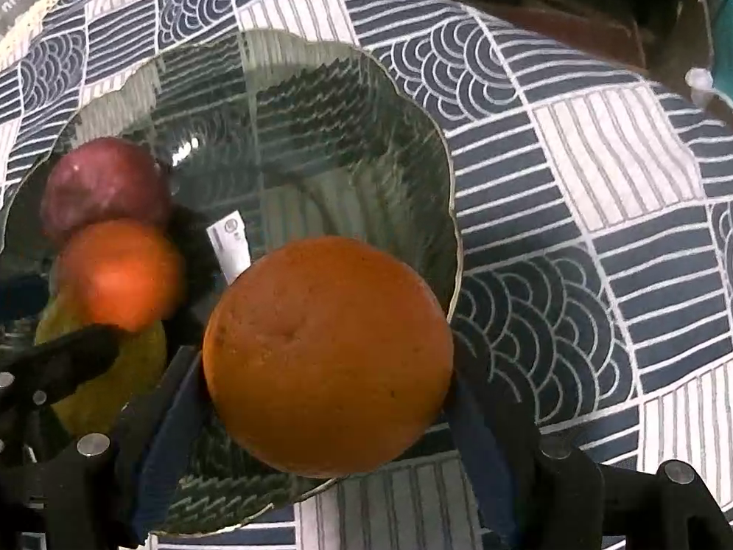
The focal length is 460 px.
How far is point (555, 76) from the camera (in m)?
0.200
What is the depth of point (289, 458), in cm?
9.2
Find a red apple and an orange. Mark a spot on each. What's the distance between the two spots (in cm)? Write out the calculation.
Red apple: pixel (107, 179), depth ≈ 19.8 cm
Orange: pixel (328, 346), depth ≈ 8.9 cm
Gap in the image plane ≈ 11.5 cm
Depth gap = 19.8 − 8.9 = 10.9 cm
Distance = √(gap in the image plane² + depth gap²) = √(11.5² + 10.9²) = 15.8 cm
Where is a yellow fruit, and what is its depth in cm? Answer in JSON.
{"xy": [94, 405], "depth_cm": 16.1}
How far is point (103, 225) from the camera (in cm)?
18.3
